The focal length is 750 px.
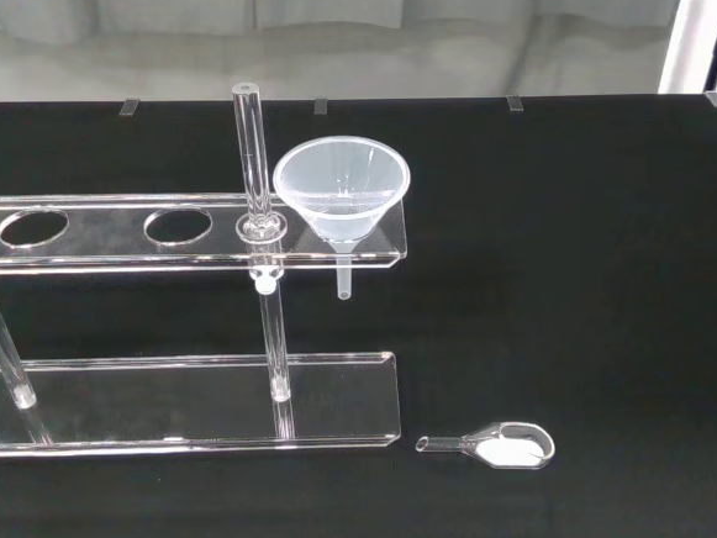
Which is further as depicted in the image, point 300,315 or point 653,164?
point 653,164

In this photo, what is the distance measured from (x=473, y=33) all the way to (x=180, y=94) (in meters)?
0.48

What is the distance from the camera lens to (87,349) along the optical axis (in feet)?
2.24

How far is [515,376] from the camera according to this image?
65.6 centimetres

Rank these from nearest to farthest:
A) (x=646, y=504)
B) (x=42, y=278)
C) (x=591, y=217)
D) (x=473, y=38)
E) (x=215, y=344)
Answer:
(x=646, y=504)
(x=215, y=344)
(x=42, y=278)
(x=591, y=217)
(x=473, y=38)

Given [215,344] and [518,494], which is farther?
[215,344]

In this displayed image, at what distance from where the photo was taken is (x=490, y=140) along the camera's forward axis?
967 mm

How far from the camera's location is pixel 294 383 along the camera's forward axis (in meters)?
0.65

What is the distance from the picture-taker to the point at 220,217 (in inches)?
20.79

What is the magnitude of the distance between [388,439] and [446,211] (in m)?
0.32

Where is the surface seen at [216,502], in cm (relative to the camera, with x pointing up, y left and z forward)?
(-17.4, 10.5, 56.2)

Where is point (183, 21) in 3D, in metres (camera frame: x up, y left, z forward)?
(0.381, 0.269, 1.176)

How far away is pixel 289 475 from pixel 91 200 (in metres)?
0.25

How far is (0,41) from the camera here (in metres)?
1.19

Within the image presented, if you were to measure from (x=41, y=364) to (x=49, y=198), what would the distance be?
0.20 m

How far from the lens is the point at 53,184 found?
88.6 cm

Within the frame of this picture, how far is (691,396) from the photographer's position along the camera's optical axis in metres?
0.64
